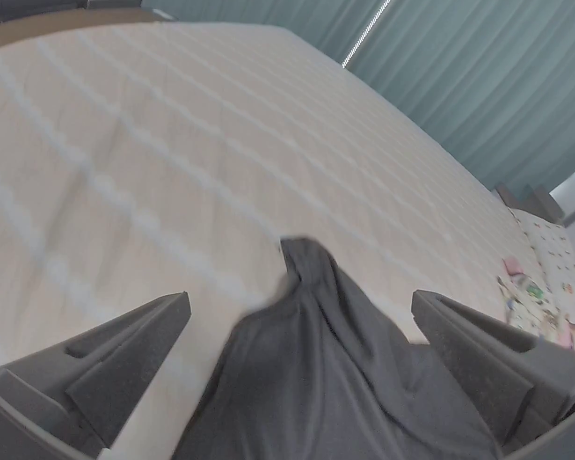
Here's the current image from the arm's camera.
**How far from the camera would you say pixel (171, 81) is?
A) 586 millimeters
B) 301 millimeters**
B

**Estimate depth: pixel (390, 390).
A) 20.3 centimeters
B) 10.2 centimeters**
A

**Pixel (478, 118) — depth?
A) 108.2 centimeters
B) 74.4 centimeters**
A

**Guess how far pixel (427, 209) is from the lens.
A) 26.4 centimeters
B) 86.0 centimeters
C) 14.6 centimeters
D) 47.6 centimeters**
D

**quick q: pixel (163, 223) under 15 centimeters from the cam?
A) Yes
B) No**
B

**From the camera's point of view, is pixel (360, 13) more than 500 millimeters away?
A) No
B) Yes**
B

